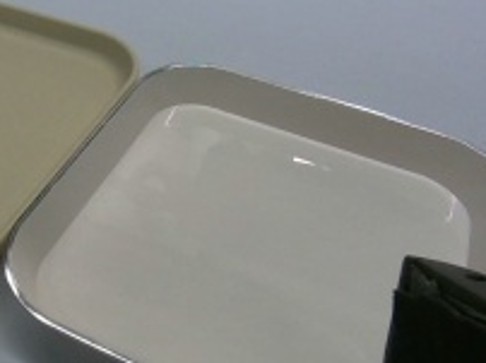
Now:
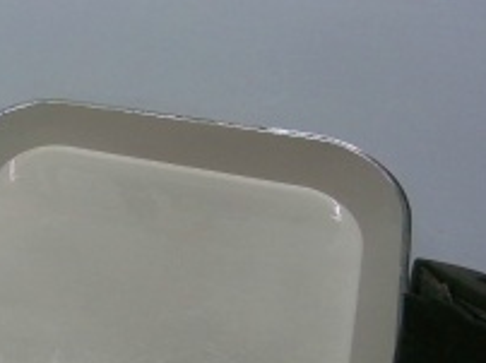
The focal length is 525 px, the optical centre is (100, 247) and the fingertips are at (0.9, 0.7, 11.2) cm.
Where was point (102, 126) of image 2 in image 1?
[250, 95]
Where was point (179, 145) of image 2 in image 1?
[315, 122]
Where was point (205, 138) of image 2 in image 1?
[340, 119]
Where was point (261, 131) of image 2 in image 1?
[391, 119]
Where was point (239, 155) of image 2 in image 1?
[368, 138]
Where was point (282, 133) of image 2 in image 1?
[409, 125]
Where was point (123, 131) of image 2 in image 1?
[268, 102]
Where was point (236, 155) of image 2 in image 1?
[365, 138]
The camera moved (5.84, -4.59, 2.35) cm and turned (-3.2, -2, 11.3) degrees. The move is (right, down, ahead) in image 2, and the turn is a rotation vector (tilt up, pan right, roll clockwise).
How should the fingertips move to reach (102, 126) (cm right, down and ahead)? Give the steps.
Match in image 1: (250, 95)
Lens distortion: small
Without the rotation = (250, 95) rotated by (3.2, 2, -11.3) degrees = (236, 32)
Parallax in x = 236 - 102 = 134 px
Pixels from centre = 236 - 100 = 136 px
Depth = (focal length * move right - pixels from centre * move ahead) / parallax = (525 * 5.84 - 136 * 2.35) / 134 = (3066 - 319.6) / 134 = 2746.4 / 134 = 20.5 cm
Right of the camera = (x - centre x) * depth / focal length = (102 - 100) * 20.5 / 525 = 0.1 cm
Down from the camera = (y - centre y) * depth / focal length = (126 - 247) * 20.5 / 525 = -4.7 cm
Offset = (right, down, depth) - fingertips = (0.1, -4.7, 20.5) - (0.9, 0.7, 11.2) = (-0.8, -5.4, 9.3) cm
Is that point where the fingertips would close? no
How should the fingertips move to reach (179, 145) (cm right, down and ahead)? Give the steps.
Match in image 1: (315, 122)
Lens distortion: small
Without the rotation = (315, 122) rotated by (3.2, 2, -11.3) degrees = (308, 46)
Parallax in x = 308 - 179 = 129 px
Pixels from centre = 308 - 100 = 208 px
Depth = (focal length * move right - pixels from centre * move ahead) / parallax = (525 * 5.84 - 208 * 2.35) / 129 = (3066 - 488.8) / 129 = 2577.2 / 129 = 20.0 cm
Right of the camera = (x - centre x) * depth / focal length = (179 - 100) * 20.0 / 525 = 3.0 cm
Down from the camera = (y - centre y) * depth / focal length = (145 - 247) * 20.0 / 525 = -3.9 cm
Offset = (right, down, depth) - fingertips = (3.0, -3.9, 20.0) - (0.9, 0.7, 11.2) = (2.1, -4.6, 8.8) cm
Is that point where the fingertips would close? no
